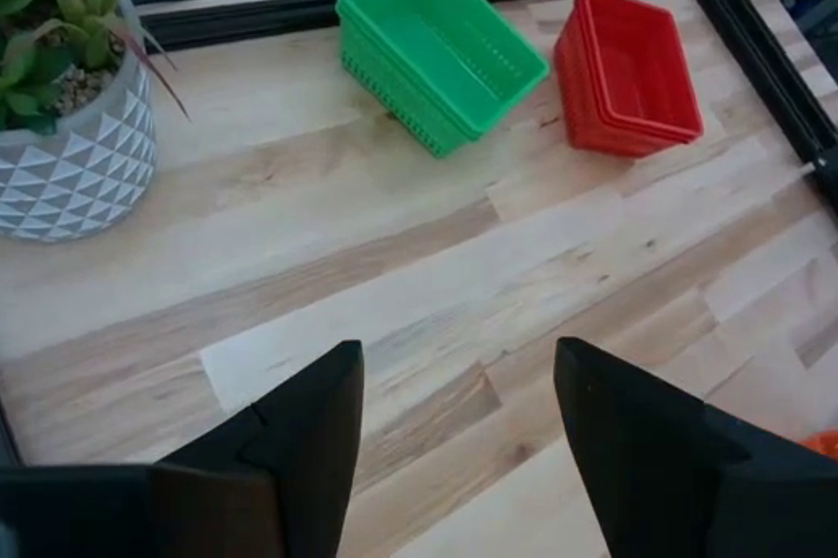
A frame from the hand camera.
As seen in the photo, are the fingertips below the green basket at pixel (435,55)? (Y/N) Y
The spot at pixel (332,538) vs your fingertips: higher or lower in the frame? lower
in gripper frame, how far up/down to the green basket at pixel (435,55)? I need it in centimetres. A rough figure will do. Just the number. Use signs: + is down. -8
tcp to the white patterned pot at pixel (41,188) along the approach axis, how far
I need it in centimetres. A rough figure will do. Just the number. 17
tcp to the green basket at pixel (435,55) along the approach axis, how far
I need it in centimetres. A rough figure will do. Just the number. 43
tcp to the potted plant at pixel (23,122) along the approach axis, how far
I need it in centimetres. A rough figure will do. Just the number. 15
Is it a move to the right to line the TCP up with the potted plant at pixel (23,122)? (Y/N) N
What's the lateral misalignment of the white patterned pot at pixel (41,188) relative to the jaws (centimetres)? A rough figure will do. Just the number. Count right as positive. -20
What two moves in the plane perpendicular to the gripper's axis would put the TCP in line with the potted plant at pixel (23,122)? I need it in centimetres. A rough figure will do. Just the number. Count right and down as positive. -19, -4
